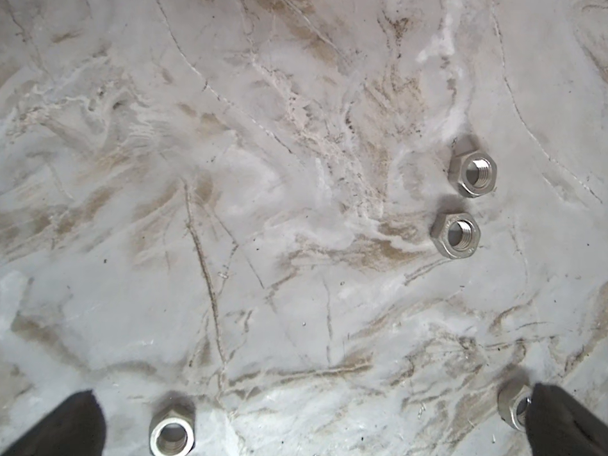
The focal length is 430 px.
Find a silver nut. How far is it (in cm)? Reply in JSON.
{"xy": [456, 230], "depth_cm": 25.5}
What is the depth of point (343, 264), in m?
0.242
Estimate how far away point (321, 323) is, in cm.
23.8
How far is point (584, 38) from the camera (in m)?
0.277
